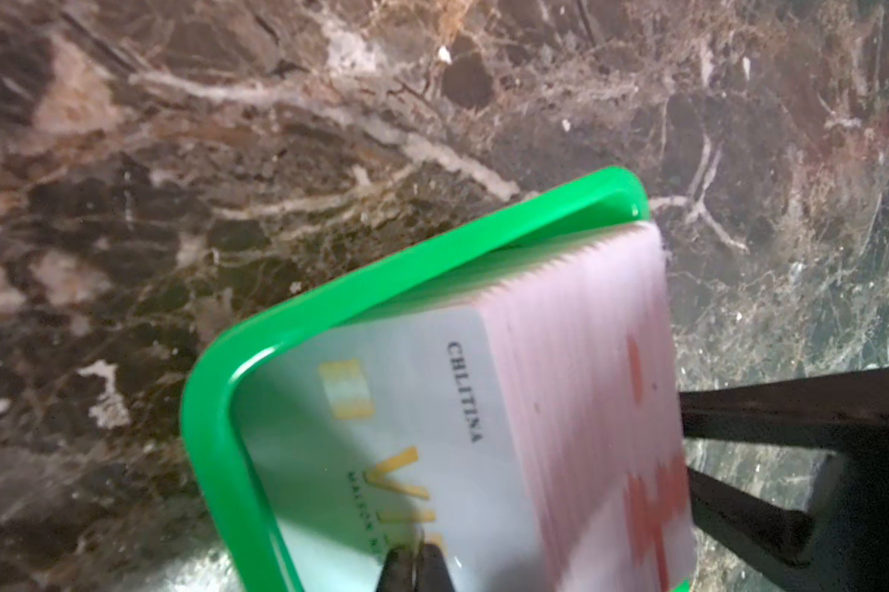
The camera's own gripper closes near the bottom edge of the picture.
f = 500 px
Compute the distance from the fingertips to the green tray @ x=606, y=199. Use centimetres.
7.8 cm
